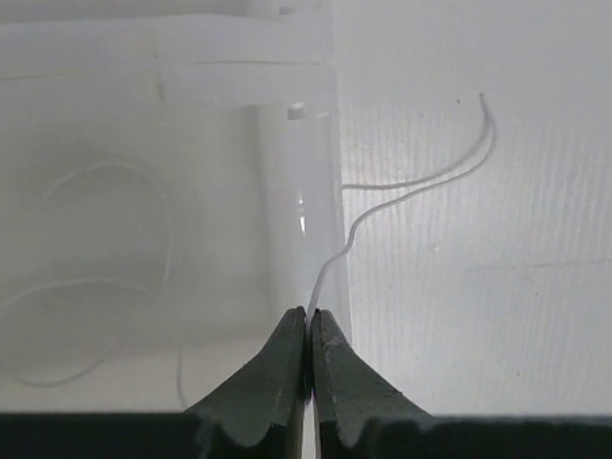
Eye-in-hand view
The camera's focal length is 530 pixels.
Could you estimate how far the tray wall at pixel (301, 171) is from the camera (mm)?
About 214 millimetres.
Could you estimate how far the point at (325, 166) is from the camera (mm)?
About 216 millimetres.
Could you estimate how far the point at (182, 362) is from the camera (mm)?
About 225 millimetres.
